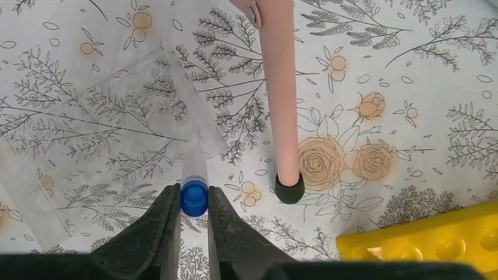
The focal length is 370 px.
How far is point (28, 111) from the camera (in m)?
0.253
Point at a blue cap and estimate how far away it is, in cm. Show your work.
Location: (192, 196)
Edges: (194, 180), (194, 217)
Size in pixels = 217 − 180 = 37 px
True size ≈ 1.4 cm
Distance from the camera = focal length × true size ÷ size in pixels = 370 × 1.4 ÷ 37 = 14.0 cm
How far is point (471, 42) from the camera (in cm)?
25.5
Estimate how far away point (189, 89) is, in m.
0.253
